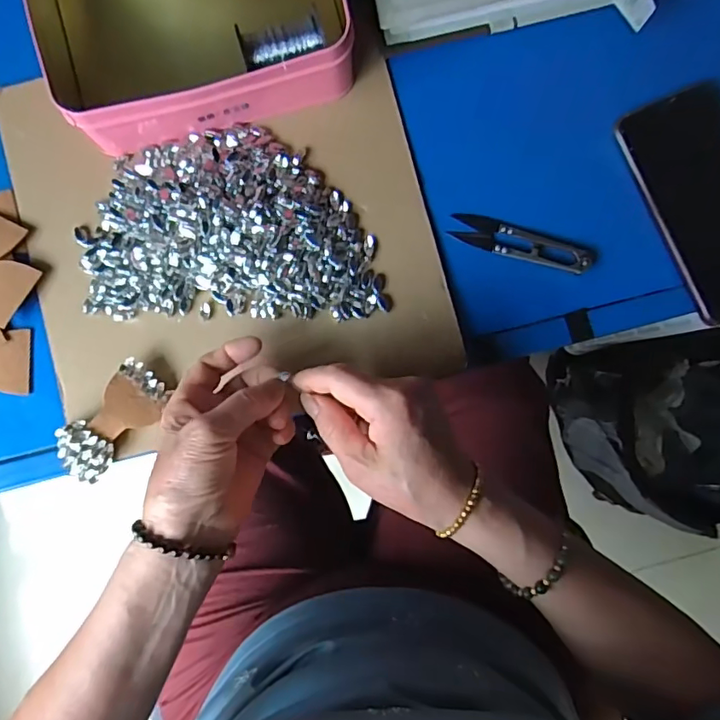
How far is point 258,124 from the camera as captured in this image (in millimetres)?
398

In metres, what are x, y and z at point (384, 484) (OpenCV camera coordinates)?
(0.014, 0.070, 0.298)

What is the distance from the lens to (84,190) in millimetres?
395

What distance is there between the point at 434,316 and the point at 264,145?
178 millimetres

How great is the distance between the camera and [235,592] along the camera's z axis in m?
0.450

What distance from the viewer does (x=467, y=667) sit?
13.24 inches

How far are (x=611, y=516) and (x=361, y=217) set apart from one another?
3.293 ft

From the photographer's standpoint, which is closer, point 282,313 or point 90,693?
point 90,693

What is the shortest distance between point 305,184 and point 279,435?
0.187 m

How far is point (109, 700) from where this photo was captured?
27.4 centimetres

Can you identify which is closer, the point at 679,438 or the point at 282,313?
the point at 282,313

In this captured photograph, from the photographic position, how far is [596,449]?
2.742 ft

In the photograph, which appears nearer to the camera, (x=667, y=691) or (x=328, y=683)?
(x=667, y=691)

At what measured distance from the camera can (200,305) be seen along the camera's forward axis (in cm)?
39.1

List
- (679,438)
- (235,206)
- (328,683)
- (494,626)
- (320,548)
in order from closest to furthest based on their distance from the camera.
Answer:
(328,683) < (235,206) < (494,626) < (320,548) < (679,438)

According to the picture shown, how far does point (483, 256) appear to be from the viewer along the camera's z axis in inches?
15.44

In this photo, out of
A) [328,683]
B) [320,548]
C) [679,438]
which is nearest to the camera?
[328,683]

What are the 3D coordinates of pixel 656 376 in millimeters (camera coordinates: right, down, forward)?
(511, 29, 914)

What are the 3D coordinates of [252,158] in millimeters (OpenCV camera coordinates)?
(-78, -147, 386)

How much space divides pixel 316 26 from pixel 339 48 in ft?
0.083

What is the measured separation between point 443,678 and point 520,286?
10.39 inches

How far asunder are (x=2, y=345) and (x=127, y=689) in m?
0.255

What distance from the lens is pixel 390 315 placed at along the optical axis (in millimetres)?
386
